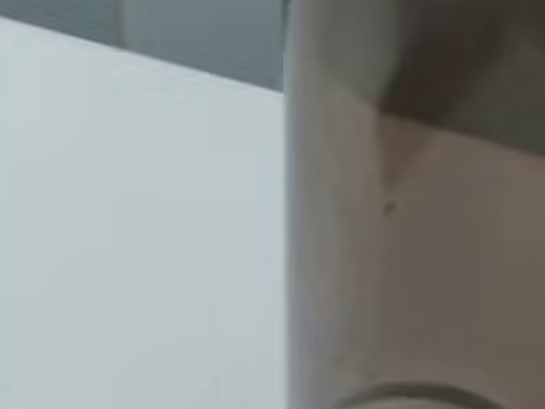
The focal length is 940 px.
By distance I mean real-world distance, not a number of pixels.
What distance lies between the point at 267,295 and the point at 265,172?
4.9 cm

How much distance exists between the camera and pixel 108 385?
0.789 ft

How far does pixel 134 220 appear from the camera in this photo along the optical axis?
0.279m

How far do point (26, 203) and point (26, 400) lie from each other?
68 mm

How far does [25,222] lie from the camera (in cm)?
27.9

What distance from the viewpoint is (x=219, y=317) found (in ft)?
0.835

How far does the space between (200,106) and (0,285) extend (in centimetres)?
9.1

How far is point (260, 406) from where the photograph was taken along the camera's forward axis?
23.6 cm

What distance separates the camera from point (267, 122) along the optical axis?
0.309 meters

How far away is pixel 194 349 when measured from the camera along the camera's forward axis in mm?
248

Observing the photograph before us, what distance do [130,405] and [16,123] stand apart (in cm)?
11.5

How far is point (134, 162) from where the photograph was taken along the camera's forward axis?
29.6 centimetres

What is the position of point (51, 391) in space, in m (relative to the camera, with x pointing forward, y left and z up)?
(0.239, 0.055, -0.047)

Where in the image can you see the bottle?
(510, 208)

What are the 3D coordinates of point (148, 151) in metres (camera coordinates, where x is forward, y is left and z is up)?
(0.300, 0.039, 0.017)
